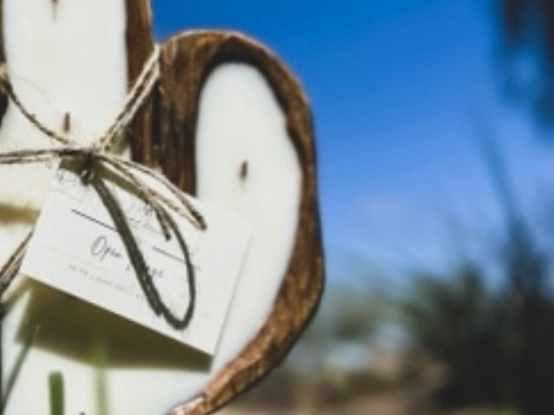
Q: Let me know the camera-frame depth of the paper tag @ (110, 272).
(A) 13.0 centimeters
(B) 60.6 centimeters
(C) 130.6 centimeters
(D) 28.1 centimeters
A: B
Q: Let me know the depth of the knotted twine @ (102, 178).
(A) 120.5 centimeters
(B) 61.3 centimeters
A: B
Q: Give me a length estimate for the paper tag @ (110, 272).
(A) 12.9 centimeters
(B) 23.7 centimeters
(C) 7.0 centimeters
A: C
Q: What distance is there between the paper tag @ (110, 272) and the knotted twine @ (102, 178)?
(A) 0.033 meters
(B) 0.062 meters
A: A
